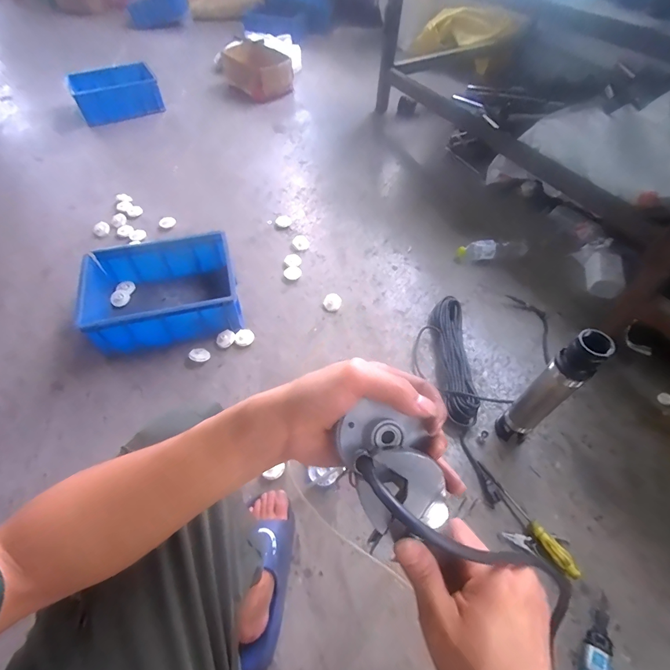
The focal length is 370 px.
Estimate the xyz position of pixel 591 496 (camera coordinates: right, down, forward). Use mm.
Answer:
(590, 372, 841)

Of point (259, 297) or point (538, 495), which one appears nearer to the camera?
point (538, 495)

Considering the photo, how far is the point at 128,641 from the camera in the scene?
12.55 inches

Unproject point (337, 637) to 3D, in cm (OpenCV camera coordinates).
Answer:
(0.4, 55.6, 67.2)

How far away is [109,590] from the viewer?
0.328 metres

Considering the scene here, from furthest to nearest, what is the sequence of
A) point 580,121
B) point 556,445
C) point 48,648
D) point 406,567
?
point 580,121, point 556,445, point 48,648, point 406,567

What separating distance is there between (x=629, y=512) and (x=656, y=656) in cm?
25.6

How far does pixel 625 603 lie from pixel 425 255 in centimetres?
106.0

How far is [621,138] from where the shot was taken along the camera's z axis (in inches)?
49.01

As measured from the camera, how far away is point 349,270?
129.1cm

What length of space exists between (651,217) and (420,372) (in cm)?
96.3

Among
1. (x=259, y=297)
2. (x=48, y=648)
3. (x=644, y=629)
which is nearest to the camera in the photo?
(x=48, y=648)

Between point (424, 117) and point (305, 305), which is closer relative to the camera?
point (305, 305)

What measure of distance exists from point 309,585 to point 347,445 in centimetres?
62.5

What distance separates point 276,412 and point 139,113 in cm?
236.8

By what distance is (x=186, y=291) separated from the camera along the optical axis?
1155mm

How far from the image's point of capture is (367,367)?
0.257 meters

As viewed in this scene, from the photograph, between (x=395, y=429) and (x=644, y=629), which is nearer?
(x=395, y=429)

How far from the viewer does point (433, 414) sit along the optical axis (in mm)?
261

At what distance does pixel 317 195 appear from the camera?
158.6 cm

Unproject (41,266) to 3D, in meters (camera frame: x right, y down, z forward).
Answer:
(-0.996, -0.231, 1.241)

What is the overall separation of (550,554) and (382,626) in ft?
1.196

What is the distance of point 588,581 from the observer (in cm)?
72.7
